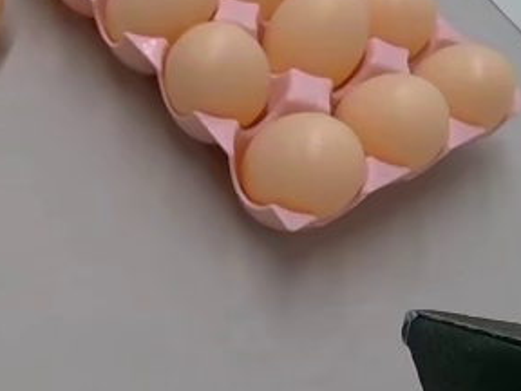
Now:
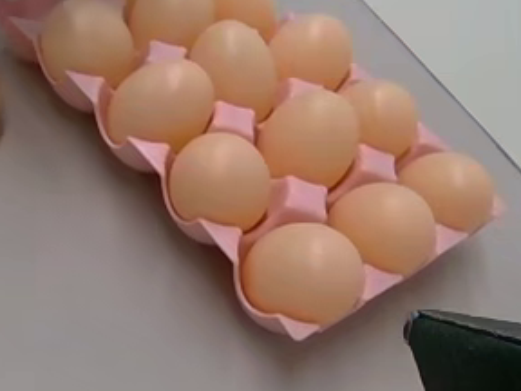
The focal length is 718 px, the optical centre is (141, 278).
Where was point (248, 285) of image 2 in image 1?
[245, 178]
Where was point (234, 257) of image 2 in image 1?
[230, 150]
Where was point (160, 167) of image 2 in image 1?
[157, 62]
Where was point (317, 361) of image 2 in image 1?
[319, 258]
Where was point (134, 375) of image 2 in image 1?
[129, 270]
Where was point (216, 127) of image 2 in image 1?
[216, 21]
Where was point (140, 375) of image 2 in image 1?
[134, 270]
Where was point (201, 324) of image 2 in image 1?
[200, 222]
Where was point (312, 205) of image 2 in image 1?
[315, 97]
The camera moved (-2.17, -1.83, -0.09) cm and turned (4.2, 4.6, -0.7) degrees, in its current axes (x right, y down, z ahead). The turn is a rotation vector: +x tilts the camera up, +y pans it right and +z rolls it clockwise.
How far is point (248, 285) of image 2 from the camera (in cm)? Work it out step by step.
Same point in image 1: (245, 178)
Lens distortion: small
Without the rotation = (245, 178) rotated by (-4.2, -4.6, 0.7) degrees = (187, 233)
Disparity in x = 187 - 248 = -61 px
Pixels from centre = 187 - 141 = 46 px
Depth = (focal length * move right - pixels from centre * move ahead) / disparity = (718 * (-2.17) - 46 * (-0.09)) / (-61) = (-1558.06 - (-4.14)) / (-61) = -1553.92 / (-61) = 25.5 cm
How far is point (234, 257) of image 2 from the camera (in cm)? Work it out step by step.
Same point in image 1: (230, 150)
Lens distortion: small
Without the rotation = (230, 150) rotated by (-4.2, -4.6, 0.7) degrees = (173, 205)
Disparity in x = 173 - 234 = -61 px
Pixels from centre = 173 - 141 = 32 px
Depth = (focal length * move right - pixels from centre * move ahead) / disparity = (718 * (-2.17) - 32 * (-0.09)) / (-61) = (-1558.06 - (-2.88)) / (-61) = -1555.18 / (-61) = 25.5 cm
